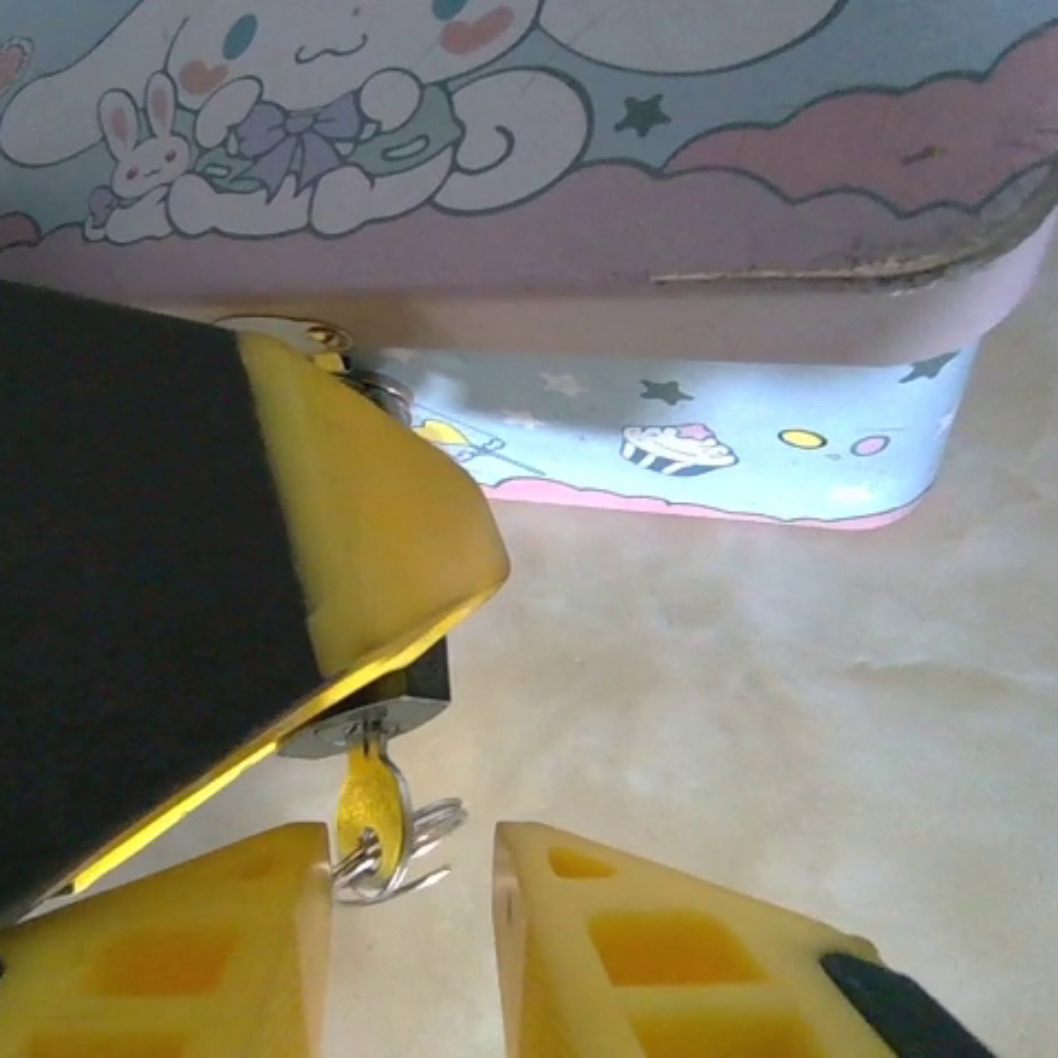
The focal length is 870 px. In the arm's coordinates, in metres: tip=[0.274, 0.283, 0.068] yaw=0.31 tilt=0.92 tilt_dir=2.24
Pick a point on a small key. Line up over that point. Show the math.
Small key: at (364, 799)
Where the gripper would land: (559, 874)
Offset right in the picture ≈ -0.010 m
Offset up in the picture ≈ 0.007 m
Picture right, in the arm's axes = (cos(yaw), sin(yaw)) = (cos(0.31), sin(0.31)) = (0.952, 0.305)
Picture up, in the arm's axes = (-sin(yaw), cos(yaw)) = (-0.305, 0.952)
Move = offset right × picture right + offset up × picture up = -0.010 × (0.952, 0.305) + 0.007 × (-0.305, 0.952) = (-0.012, 0.004) m
New position = tip + move = (0.274, 0.283) + (-0.012, 0.004) = (0.262, 0.287) m
Length of the move = √((-0.012)² + 0.004²) = 0.013 m
Lined up already (within 0.02 m)? 0.013 < 0.02, so yes
